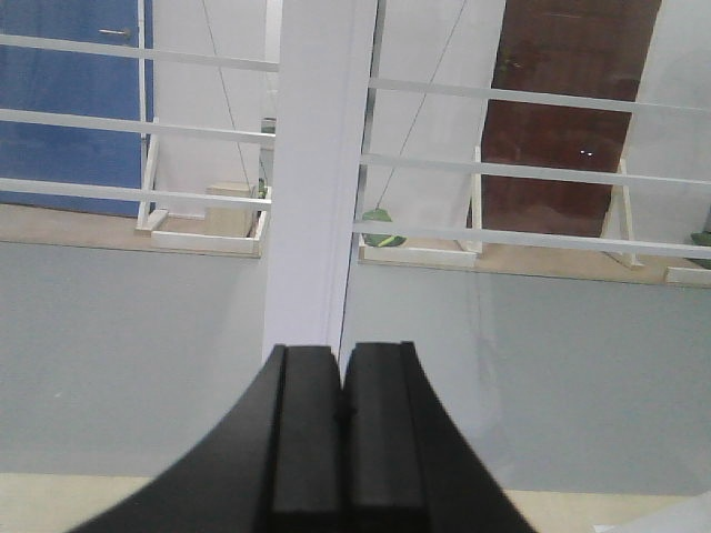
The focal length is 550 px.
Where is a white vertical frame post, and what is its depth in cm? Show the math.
Position in the image: (327, 33)
Endpoints: (274, 174), (357, 180)
Size in the image = √((357 - 274)² + (180 - 174)²) = 83 px
Physical size ≈ 7.5 cm
Distance = focal length · physical size / size in the image = 550 · 7.5 / 83 = 49.7 cm
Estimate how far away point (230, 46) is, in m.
0.527
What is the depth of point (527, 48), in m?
0.490
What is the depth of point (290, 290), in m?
0.530
